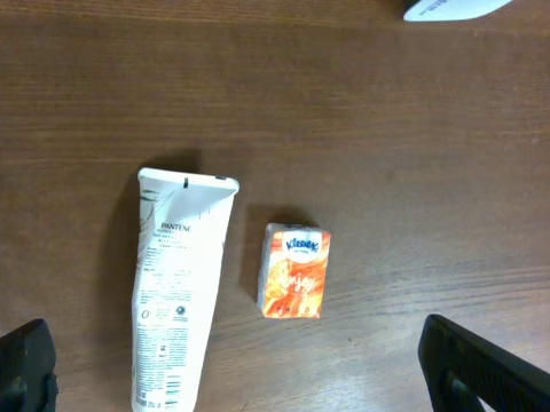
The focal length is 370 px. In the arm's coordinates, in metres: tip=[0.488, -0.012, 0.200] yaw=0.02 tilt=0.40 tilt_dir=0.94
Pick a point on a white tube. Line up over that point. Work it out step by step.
White tube: pixel (186, 200)
Where the gripper would land: (175, 219)
Gap right in the image ≈ 0.008 m
Gap up in the image ≈ 0.014 m
Image right, in the arm's axes = (cos(yaw), sin(yaw)) = (cos(0.02), sin(0.02)) = (1.000, 0.020)
Image up, in the arm's axes = (-sin(yaw), cos(yaw)) = (-0.020, 1.000)
Move = gap right * image right + gap up * image up = 0.008 * (1.000, 0.020) + 0.014 * (-0.020, 1.000) = (0.008, 0.014) m
New position = tip + move = (0.488, -0.012) + (0.008, 0.014) = (0.496, 0.002) m
Distance to move = sqrt(0.008^2 + 0.014^2) = 0.016 m
Lined up before the move (within 0.02 m)? 0.016 < 0.02, so yes
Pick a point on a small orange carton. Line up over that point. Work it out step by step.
Small orange carton: pixel (296, 244)
Where the gripper would land: (175, 219)
Gap right in the image ≈ 0.096 m
Gap up in the image ≈ -0.024 m
Image right, in the arm's axes = (cos(yaw), sin(yaw)) = (cos(0.02), sin(0.02)) = (1.000, 0.020)
Image up, in the arm's axes = (-sin(yaw), cos(yaw)) = (-0.020, 1.000)
Move = gap right * image right + gap up * image up = 0.096 * (1.000, 0.020) + (-0.024) * (-0.020, 1.000) = (0.096, -0.022) m
New position = tip + move = (0.488, -0.012) + (0.096, -0.022) = (0.584, -0.034) m
Distance to move = sqrt(0.096^2 + (-0.022)^2) = 0.098 m
Lined up before the move (within 0.02 m)? 0.098 >= 0.02, so no
